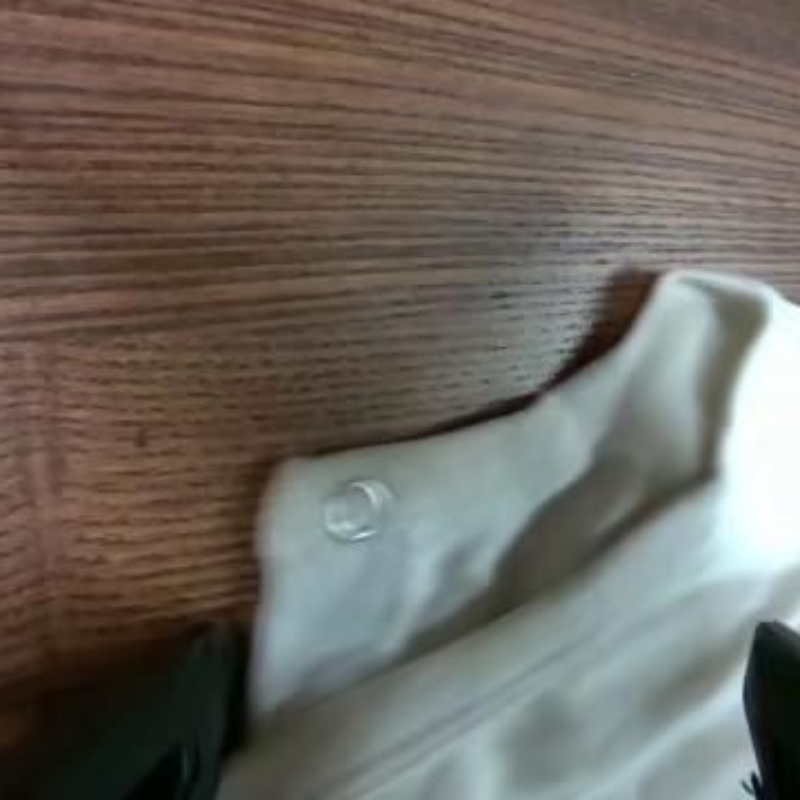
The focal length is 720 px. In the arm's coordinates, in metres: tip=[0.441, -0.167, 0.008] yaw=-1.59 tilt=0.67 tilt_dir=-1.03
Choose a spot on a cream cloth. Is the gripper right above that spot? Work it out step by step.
Cream cloth: pixel (796, 470)
Where the gripper would land: (409, 603)
Gap right in the picture ≈ 0.097 m
Gap up in the picture ≈ 0.011 m
Picture right, in the arm's axes = (cos(yaw), sin(yaw)) = (cos(-1.59), sin(-1.59)) = (-0.019, -1.000)
Picture up, in the arm's axes = (-sin(yaw), cos(yaw)) = (1.000, -0.019)
Move = gap right × picture right + gap up × picture up = 0.097 × (-0.019, -1.000) + 0.011 × (1.000, -0.019) = (0.009, -0.097) m
Goal = tip + move = (0.441, -0.167) + (0.009, -0.097) = (0.450, -0.264) m
Distance to move = √(0.009² + (-0.097)²) = 0.097 m
Lined up (within 0.02 m)? 0.097 ≥ 0.02, so no
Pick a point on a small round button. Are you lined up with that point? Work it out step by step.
Small round button: pixel (358, 503)
Where the gripper would land: (409, 603)
Gap right in the picture ≈ -0.008 m
Gap up in the picture ≈ 0.017 m
Picture right, in the arm's axes = (cos(yaw), sin(yaw)) = (cos(-1.59), sin(-1.59)) = (-0.019, -1.000)
Picture up, in the arm's axes = (-sin(yaw), cos(yaw)) = (1.000, -0.019)
Move = gap right × picture right + gap up × picture up = -0.008 × (-0.019, -1.000) + 0.017 × (1.000, -0.019) = (0.017, 0.008) m
Goal = tip + move = (0.441, -0.167) + (0.017, 0.008) = (0.458, -0.159) m
Distance to move = √(0.017² + 0.008²) = 0.019 m
Lined up (within 0.02 m)? 0.019 < 0.02, so yes
